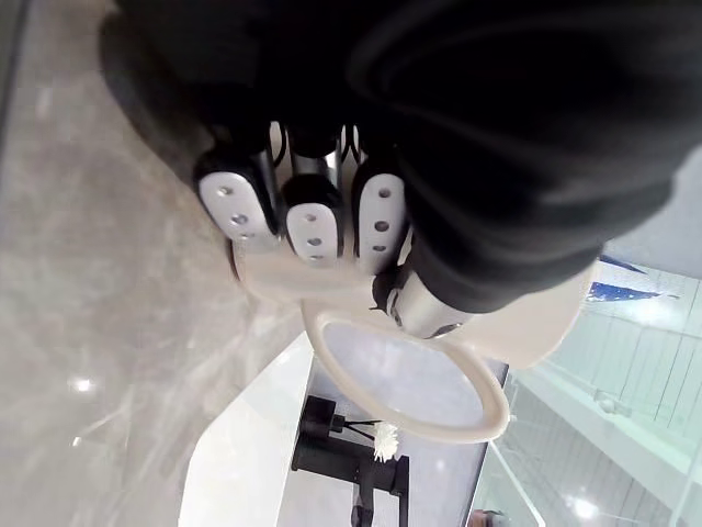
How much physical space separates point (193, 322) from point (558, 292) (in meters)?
0.132

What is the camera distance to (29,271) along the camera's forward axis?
0.058m

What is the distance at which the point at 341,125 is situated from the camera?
84 mm

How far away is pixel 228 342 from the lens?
155 millimetres

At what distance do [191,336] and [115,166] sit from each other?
2.67 inches

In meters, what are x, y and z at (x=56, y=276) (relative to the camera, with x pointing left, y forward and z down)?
(0.058, 0.064, 0.000)

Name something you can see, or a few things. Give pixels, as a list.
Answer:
- handle (406, 380)

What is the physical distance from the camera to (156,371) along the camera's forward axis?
0.342ft

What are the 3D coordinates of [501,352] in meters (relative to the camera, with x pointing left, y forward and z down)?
(-0.060, 0.142, 0.033)

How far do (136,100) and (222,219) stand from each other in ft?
0.110

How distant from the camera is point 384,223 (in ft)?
0.315

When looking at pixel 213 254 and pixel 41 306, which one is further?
pixel 213 254

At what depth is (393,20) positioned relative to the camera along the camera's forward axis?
5.4cm

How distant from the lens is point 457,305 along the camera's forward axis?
3.42 inches

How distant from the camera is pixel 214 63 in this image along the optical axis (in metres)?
0.063

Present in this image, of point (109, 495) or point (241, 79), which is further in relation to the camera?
point (109, 495)

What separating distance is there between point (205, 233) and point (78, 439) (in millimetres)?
65

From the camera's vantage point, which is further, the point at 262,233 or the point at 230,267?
the point at 230,267
